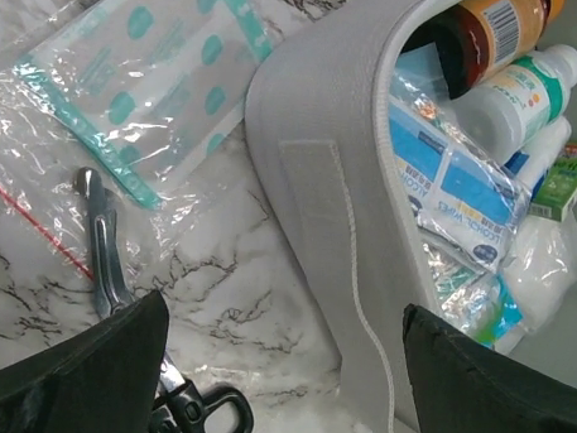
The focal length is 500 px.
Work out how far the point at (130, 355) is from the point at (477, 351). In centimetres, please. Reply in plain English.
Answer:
A straight line from the point at (130, 355) to the point at (477, 351) would be 8.0 centimetres long.
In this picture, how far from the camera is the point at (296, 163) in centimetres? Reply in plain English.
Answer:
The distance between the lens and the point at (296, 163) is 18.2 centimetres.
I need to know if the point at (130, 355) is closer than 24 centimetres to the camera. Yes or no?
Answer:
yes
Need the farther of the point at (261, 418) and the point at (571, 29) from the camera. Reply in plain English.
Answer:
Between the point at (571, 29) and the point at (261, 418), the one that lies farther from the camera is the point at (571, 29).
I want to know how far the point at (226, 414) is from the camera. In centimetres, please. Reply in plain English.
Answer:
The point at (226, 414) lies at roughly 22.5 centimetres from the camera.
